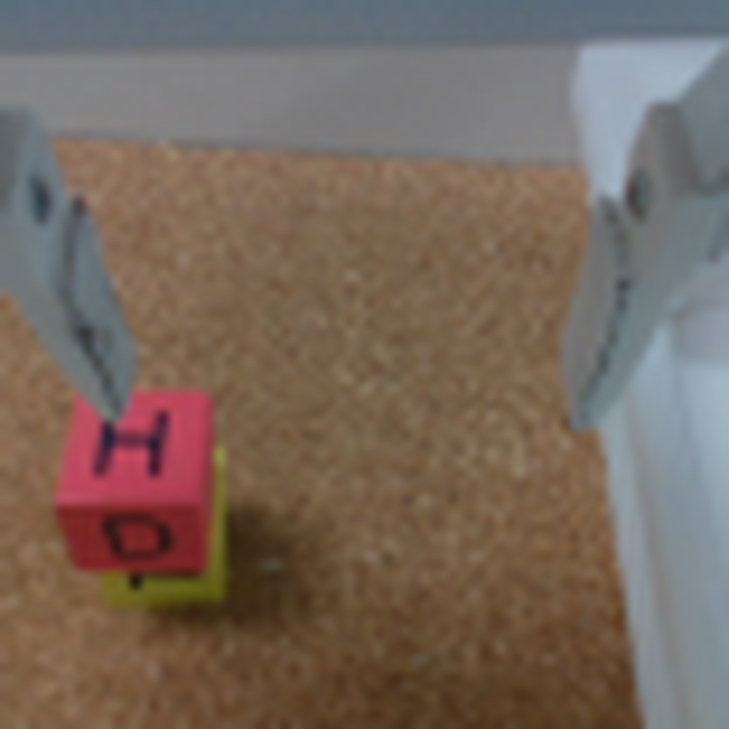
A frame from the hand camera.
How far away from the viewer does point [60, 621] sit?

The camera is 288 millimeters from point [60, 621].

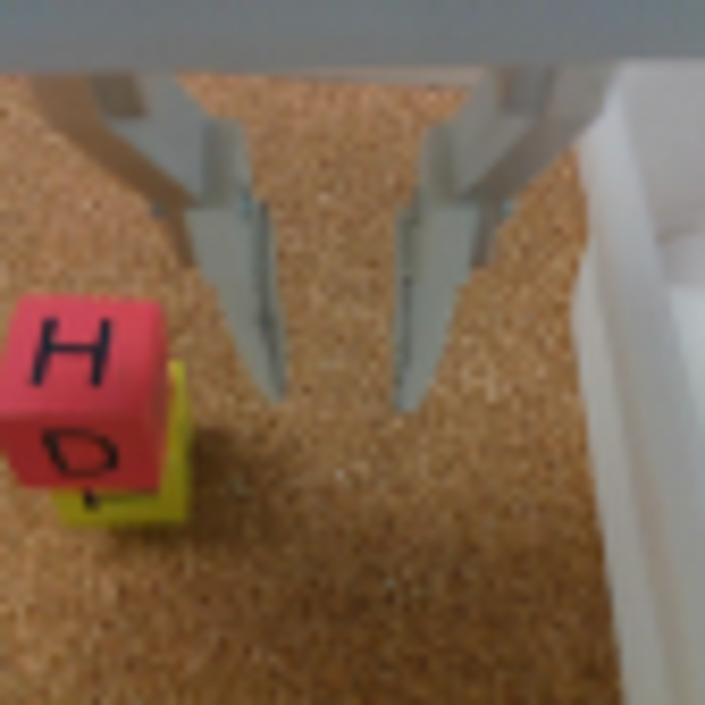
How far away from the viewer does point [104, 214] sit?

The camera is 331 millimeters from point [104, 214].

